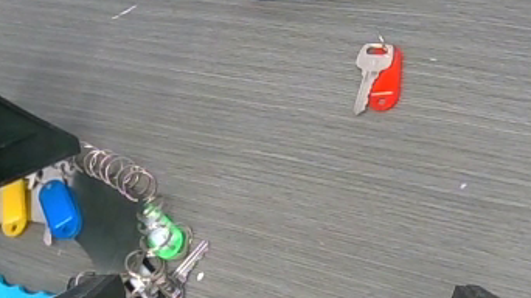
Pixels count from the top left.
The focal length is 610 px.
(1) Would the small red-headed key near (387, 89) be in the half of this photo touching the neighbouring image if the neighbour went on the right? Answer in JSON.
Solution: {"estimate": "yes"}
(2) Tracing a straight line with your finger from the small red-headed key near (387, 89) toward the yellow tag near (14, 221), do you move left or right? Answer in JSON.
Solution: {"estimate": "left"}
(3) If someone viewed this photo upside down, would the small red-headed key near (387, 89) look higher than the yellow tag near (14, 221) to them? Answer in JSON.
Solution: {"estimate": "no"}
